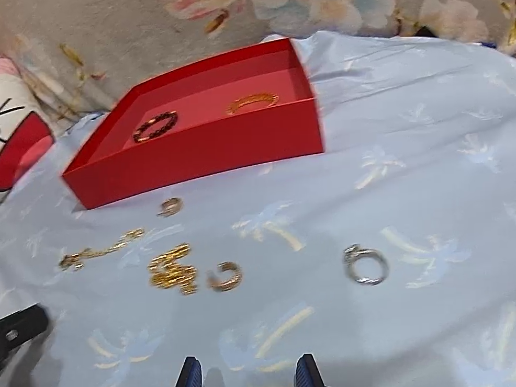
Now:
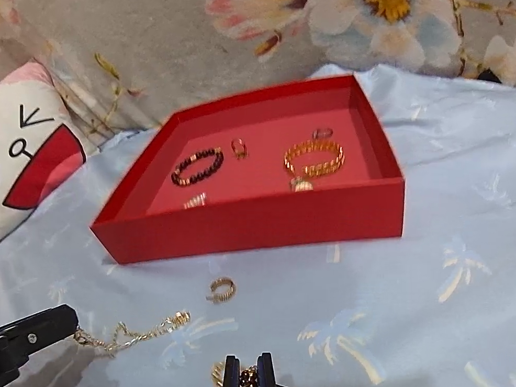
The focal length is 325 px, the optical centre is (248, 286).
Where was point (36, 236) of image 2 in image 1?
[13, 209]
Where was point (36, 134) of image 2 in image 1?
[8, 121]
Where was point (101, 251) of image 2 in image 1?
[71, 203]
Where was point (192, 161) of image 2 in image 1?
[151, 124]
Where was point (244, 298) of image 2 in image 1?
[190, 209]
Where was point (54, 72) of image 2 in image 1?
[22, 65]
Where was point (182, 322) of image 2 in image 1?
[137, 235]
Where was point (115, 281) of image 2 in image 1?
[83, 221]
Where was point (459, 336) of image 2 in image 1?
[375, 210]
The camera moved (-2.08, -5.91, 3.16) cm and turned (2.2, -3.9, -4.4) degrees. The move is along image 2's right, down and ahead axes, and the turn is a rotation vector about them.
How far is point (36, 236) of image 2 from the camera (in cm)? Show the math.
Same point in image 1: (13, 209)
Lens distortion: too large to triangulate
Depth ≈ 40.6 cm
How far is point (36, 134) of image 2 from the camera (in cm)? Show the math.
Same point in image 1: (8, 121)
Lens distortion: too large to triangulate
Depth ≈ 45.1 cm
